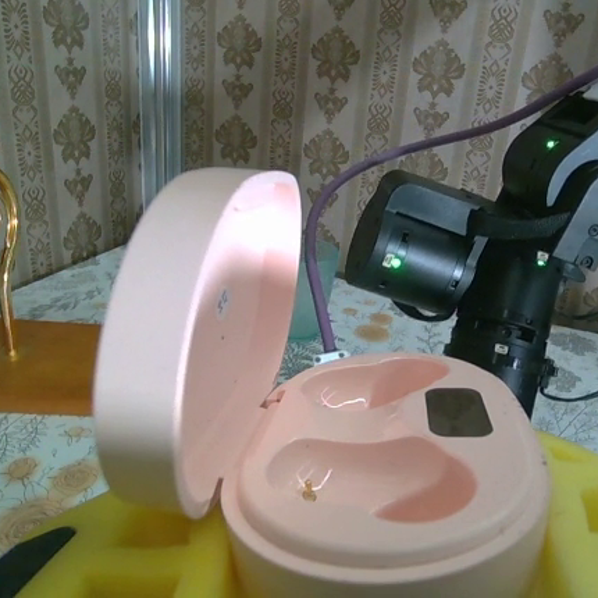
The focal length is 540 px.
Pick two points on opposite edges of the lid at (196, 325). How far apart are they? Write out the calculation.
Real span ≈ 3.7 cm
Endpoints: (151, 505), (235, 170)
Span in pixels = √((235 − 151)² + (505 − 170)²) = 345 px
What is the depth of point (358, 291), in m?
0.729
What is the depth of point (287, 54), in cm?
74.2
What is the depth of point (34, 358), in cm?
46.8
